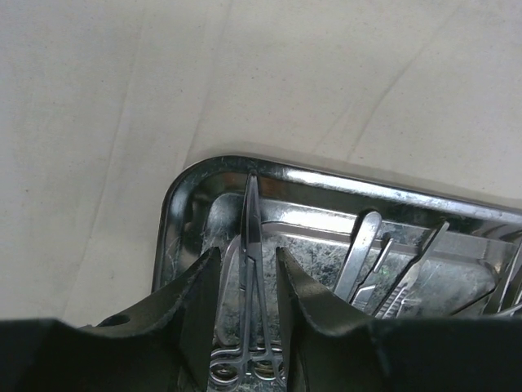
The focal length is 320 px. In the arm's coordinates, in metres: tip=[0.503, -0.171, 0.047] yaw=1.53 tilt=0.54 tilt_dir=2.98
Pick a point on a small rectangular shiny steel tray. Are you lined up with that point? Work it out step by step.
Small rectangular shiny steel tray: pixel (312, 208)
Going straight down, the gripper lands at: (247, 232)
Offset right in the picture ≈ 0.036 m
Offset up in the picture ≈ 0.011 m
Picture right, in the arm's axes = (cos(yaw), sin(yaw)) = (cos(1.53), sin(1.53)) = (0.041, 0.999)
Picture up, in the arm's axes = (-sin(yaw), cos(yaw)) = (-0.999, 0.041)
Move = offset right × picture right + offset up × picture up = 0.036 × (0.041, 0.999) + 0.011 × (-0.999, 0.041) = (-0.010, 0.036) m
New position = tip + move = (0.503, -0.171) + (-0.010, 0.036) = (0.493, -0.135) m
Distance to move = √((-0.010)² + 0.036²) = 0.037 m
Lined up (within 0.02 m)? 0.037 ≥ 0.02, so no
